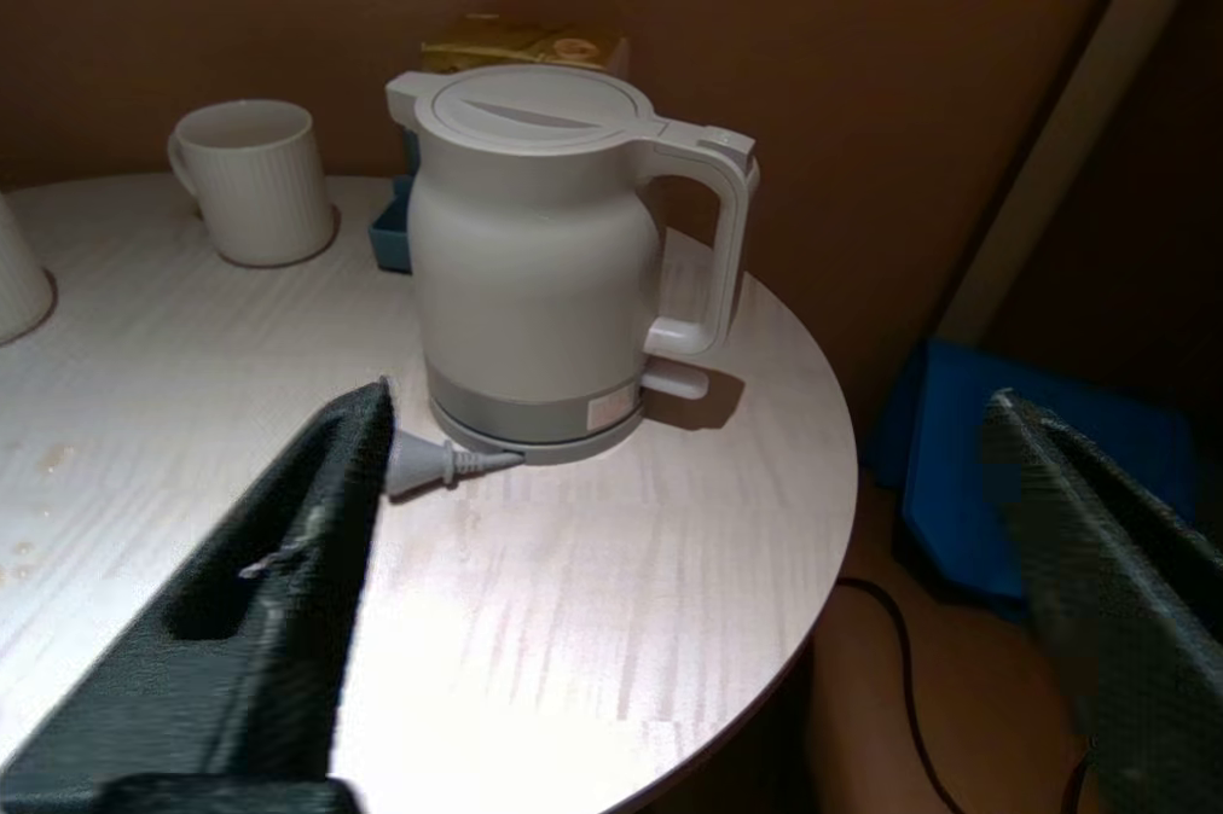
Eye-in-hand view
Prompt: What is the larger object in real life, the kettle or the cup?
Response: the kettle

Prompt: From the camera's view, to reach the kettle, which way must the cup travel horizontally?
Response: right

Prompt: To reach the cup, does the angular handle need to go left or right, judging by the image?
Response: left

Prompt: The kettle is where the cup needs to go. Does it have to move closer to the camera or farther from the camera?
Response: closer

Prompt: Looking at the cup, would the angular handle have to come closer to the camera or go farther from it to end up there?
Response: farther

